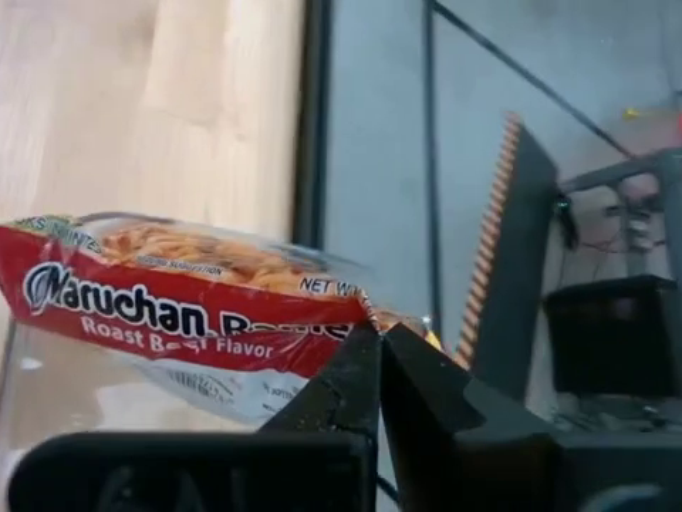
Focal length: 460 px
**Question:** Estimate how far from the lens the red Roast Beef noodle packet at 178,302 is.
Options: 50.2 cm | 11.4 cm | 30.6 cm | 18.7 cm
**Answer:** 11.4 cm

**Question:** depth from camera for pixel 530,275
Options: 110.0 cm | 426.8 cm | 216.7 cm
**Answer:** 216.7 cm

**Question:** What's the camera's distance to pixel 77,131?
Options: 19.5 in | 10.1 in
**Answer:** 10.1 in

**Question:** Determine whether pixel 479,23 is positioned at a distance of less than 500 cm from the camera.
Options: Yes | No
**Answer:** Yes

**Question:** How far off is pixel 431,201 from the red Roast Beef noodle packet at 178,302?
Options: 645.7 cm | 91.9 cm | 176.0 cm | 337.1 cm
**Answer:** 176.0 cm

